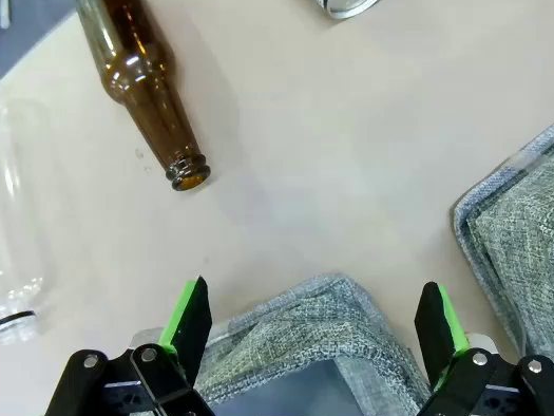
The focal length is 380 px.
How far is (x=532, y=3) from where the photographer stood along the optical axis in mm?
221

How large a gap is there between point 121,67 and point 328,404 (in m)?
0.258

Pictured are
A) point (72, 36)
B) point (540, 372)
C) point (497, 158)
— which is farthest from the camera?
point (72, 36)

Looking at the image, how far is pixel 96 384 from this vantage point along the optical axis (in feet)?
0.286

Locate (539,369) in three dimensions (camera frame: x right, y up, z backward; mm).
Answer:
(73, -46, -83)

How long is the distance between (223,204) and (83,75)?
0.563ft

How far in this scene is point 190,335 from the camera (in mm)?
125

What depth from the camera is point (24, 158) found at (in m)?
0.291

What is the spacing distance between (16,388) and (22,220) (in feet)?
0.549

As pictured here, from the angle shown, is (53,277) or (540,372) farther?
(53,277)

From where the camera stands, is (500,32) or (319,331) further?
(500,32)

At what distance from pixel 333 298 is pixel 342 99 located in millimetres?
128

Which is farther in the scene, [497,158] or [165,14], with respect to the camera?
[165,14]

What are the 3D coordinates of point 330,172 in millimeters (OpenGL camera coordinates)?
(34, 23, -243)

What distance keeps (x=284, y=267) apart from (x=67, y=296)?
180 millimetres

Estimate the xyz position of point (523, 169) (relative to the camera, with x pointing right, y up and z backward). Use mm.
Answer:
(163, 25, -215)

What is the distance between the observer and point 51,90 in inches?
11.42

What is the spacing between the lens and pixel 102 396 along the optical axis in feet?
0.295

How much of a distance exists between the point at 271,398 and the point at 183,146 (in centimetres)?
17.3

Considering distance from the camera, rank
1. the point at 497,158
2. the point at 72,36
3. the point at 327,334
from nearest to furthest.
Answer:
the point at 327,334 < the point at 497,158 < the point at 72,36

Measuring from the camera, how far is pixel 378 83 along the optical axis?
24.0 centimetres

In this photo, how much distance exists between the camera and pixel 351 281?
0.236m

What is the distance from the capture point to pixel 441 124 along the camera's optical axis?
232mm
